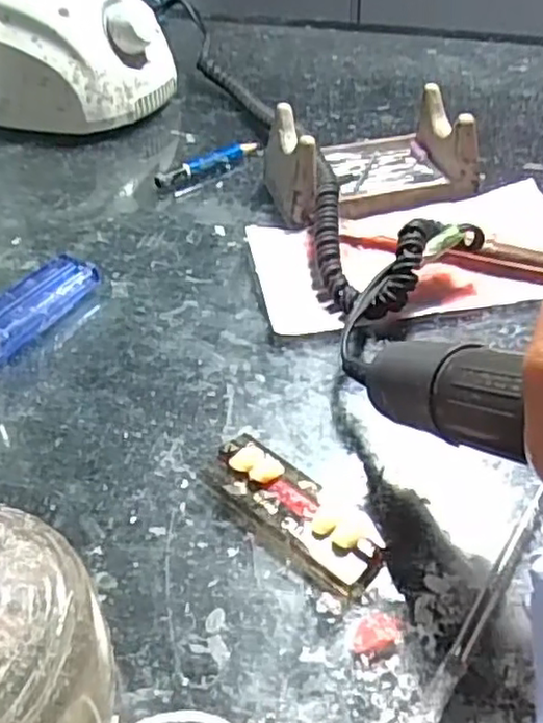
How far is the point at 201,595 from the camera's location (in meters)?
0.209

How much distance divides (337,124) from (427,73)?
0.112m

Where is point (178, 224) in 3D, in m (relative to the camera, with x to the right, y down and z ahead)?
(-0.047, -0.069, 0.357)

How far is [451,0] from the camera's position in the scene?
3.131 feet

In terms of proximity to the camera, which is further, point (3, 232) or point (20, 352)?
point (3, 232)

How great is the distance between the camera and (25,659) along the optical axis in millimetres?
150

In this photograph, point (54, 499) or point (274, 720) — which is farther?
point (54, 499)

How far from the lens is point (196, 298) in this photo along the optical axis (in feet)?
1.020

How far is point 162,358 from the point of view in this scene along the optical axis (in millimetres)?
284

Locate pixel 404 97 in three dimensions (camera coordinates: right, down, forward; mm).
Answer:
(88, -176, 466)

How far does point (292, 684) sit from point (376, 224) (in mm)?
218

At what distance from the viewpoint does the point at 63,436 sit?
254 millimetres

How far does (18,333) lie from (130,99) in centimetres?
20.5

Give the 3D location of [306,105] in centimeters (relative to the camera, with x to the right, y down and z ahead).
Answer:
(2.3, -16.7, 45.9)

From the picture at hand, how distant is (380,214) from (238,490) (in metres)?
0.175

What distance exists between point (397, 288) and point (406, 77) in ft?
0.915

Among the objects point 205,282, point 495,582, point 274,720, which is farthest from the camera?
point 205,282

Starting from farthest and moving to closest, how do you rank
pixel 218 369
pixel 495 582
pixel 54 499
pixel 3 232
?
pixel 3 232 > pixel 218 369 > pixel 54 499 > pixel 495 582

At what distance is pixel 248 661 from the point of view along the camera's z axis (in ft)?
0.639

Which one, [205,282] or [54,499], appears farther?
[205,282]

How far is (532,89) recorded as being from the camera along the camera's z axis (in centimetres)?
47.8

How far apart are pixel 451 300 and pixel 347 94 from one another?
23.4cm

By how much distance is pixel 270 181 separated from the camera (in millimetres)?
374
